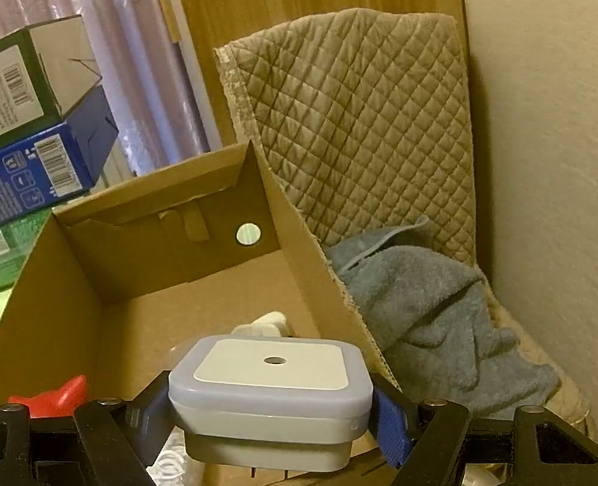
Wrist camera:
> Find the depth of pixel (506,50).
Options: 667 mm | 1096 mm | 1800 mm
667 mm
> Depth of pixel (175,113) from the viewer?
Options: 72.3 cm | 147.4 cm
147.4 cm
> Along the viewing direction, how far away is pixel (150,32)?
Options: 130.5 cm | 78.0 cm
130.5 cm
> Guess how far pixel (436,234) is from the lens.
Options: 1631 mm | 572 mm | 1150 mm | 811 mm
811 mm
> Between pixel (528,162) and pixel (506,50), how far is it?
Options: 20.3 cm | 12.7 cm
20.3 cm
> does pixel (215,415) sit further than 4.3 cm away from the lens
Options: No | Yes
Yes
